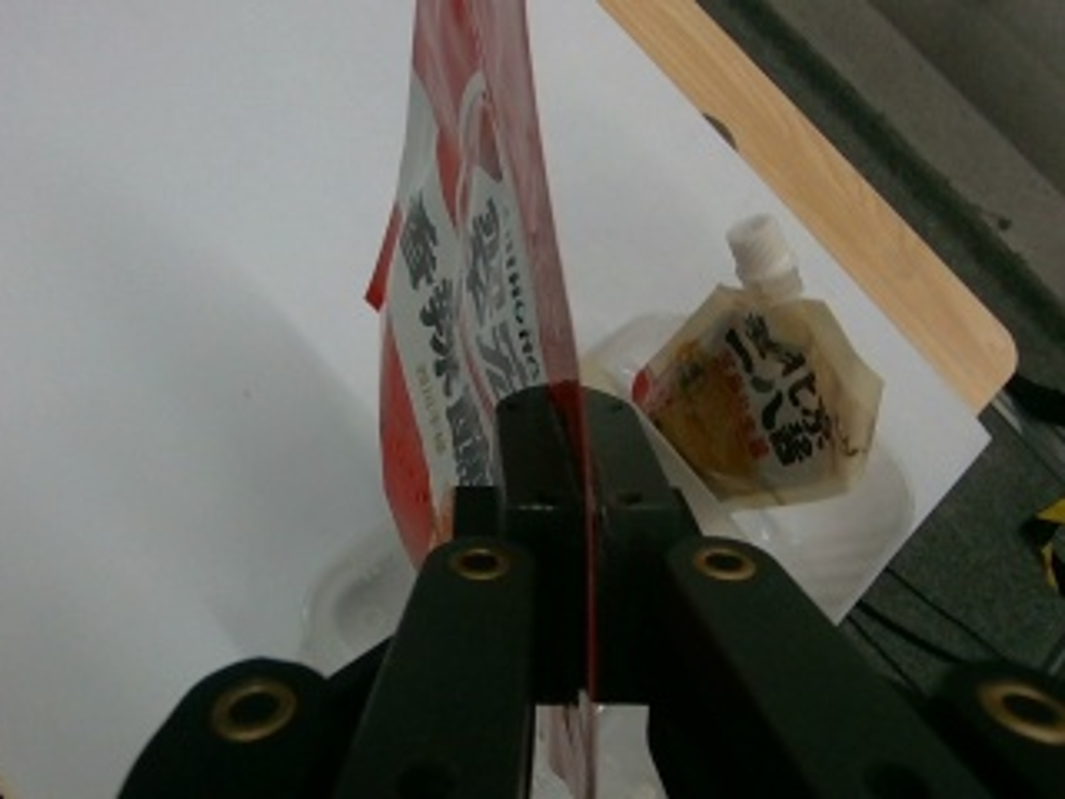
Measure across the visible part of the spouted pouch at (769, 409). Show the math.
Physical span ≈ 9.0 cm
Opposite edges: (700, 307), (827, 494)
Apparent span = √((827 - 700)² + (494 - 307)²) = 226 px
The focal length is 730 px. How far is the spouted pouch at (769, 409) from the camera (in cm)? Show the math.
Distance from the camera = focal length · physical span / apparent span = 730 · 9.0 / 226 = 29.1 cm
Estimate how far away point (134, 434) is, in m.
0.331
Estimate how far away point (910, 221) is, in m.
1.291
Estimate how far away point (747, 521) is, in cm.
37.5
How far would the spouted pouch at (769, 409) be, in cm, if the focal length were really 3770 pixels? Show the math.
Distance from the camera = focal length · physical span / apparent span = 3770 · 9.0 / 226 = 150.1 cm
